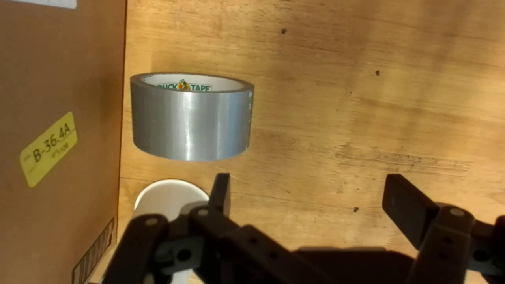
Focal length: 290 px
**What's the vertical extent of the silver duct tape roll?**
3.7 inches.

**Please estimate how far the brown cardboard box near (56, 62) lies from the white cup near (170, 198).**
6.4 inches.

